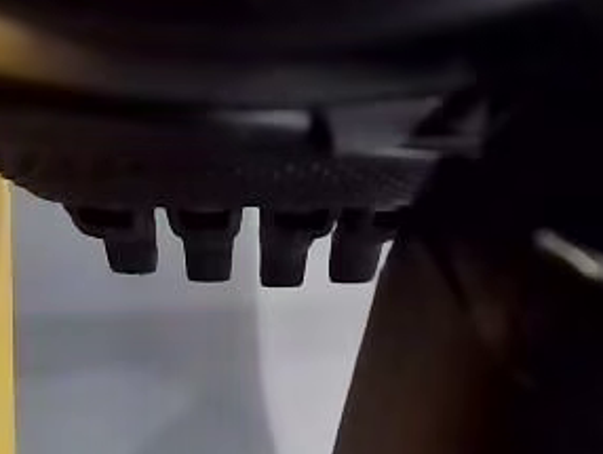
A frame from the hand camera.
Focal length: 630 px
Prompt: Checking: how far is the surface at <32, 41> from my camera right now in cm? No need to be exact.
Response: Roughly 5 centimetres.

Prompt: Camera distance of the surface at <393, 51> in cm? No need to be exact.
Response: It's about 5 centimetres away.

Prompt: Give me the direct distance from the surface at <397, 412> to the surface at <87, 146>. Report lengths in cm. No need to be exact.
Response: approx 4 centimetres

Prompt: How far is it from the surface at <87, 74> over to the surface at <243, 72> in cm? No need to be exact.
Response: About 1 centimetre.

